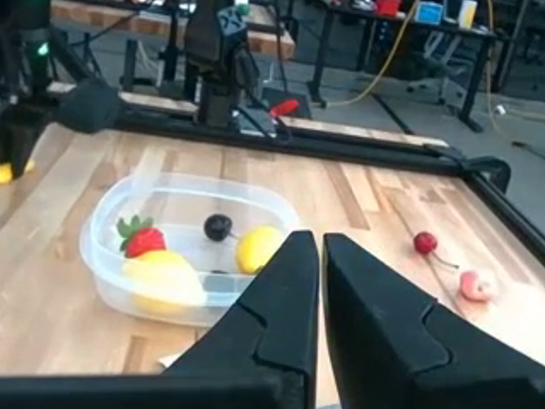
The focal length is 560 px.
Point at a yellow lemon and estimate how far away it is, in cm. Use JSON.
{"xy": [166, 284], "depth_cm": 38.4}
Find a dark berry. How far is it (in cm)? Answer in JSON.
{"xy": [219, 223], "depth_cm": 51.2}
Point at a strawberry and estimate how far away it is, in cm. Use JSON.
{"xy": [142, 238], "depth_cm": 42.9}
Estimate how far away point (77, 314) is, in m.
0.398
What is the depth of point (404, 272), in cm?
53.5
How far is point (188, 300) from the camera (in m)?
0.380
